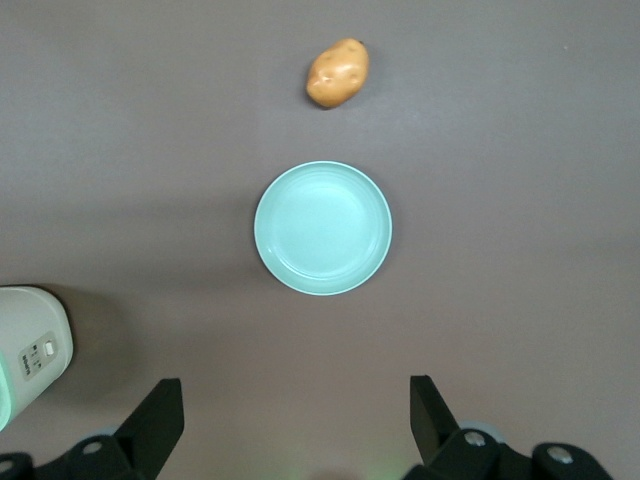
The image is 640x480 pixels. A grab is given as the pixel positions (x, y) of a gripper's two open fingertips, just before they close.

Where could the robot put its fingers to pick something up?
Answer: [[319, 47], [356, 103]]

